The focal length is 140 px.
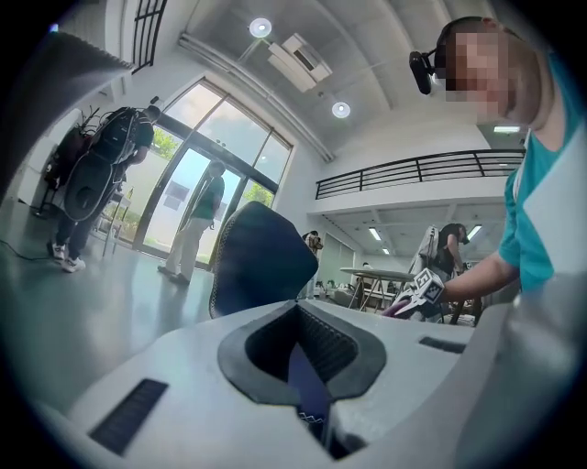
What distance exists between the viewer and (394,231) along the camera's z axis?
4431 millimetres

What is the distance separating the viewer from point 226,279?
1.186ft

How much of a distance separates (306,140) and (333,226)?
343.1cm

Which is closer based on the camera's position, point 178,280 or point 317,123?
point 178,280

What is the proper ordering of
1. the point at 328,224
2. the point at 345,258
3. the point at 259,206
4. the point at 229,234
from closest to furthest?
1. the point at 229,234
2. the point at 259,206
3. the point at 328,224
4. the point at 345,258

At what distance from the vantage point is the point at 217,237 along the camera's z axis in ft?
9.413

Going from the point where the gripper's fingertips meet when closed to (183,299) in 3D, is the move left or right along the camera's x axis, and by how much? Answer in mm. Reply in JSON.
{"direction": "left", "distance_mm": 1116}

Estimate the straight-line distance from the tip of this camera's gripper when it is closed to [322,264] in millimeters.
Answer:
5458

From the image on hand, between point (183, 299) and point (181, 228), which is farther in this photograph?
point (181, 228)

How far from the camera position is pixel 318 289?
4.911 meters

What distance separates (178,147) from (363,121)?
18.883 ft

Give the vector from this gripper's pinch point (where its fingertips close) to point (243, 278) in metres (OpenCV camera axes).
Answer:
(-0.160, 0.083, 0.282)

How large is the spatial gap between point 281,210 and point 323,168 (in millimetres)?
2668

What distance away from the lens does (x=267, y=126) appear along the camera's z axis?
3.642 m

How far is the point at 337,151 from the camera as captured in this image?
15.281 feet

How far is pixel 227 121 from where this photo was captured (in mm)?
2867

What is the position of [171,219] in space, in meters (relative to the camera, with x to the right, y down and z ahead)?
(-2.402, -0.263, 2.197)

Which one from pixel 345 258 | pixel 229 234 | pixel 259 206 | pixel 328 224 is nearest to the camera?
pixel 229 234

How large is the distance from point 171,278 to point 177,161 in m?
2.365

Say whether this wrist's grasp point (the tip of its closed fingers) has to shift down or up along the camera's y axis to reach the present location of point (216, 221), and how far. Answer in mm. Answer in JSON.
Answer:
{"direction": "up", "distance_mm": 311}

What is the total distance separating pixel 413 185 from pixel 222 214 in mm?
4312

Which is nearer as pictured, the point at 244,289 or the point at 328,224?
the point at 244,289

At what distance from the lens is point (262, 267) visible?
437mm

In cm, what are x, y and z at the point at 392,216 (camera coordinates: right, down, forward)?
(294.7, -48.6, 365.3)

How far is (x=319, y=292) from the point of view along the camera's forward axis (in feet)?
16.015

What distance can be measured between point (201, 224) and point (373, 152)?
4.737 meters

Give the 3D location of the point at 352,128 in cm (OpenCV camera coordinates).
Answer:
(224.9, -402.0, 435.8)
